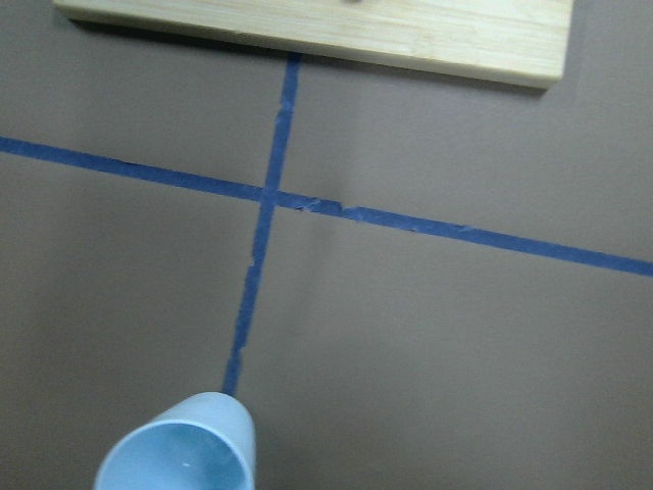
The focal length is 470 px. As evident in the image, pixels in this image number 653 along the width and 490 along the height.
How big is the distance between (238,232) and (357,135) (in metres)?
0.103

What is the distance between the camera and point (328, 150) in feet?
1.033

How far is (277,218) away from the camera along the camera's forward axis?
12.35 inches

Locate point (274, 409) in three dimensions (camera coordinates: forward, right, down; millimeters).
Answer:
(312, -35, 110)

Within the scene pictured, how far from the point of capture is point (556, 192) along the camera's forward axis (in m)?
0.320

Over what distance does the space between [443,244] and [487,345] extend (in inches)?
2.92

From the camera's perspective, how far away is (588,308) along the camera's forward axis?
0.320 meters

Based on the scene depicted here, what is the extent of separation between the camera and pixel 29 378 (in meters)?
0.307

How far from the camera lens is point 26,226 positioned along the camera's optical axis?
0.308 meters

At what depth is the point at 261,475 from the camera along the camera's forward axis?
31.1 centimetres

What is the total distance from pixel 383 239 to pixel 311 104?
10.2 centimetres

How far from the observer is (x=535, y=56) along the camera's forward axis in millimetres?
305

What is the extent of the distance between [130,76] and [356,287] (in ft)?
0.673

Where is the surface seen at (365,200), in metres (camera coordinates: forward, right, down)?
(0.315, 0.025, -0.029)

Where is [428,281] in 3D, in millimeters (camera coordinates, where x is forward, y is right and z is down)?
(316, 67, 25)

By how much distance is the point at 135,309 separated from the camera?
310 millimetres

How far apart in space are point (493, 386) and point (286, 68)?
0.833ft

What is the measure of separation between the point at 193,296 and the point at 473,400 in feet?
0.655
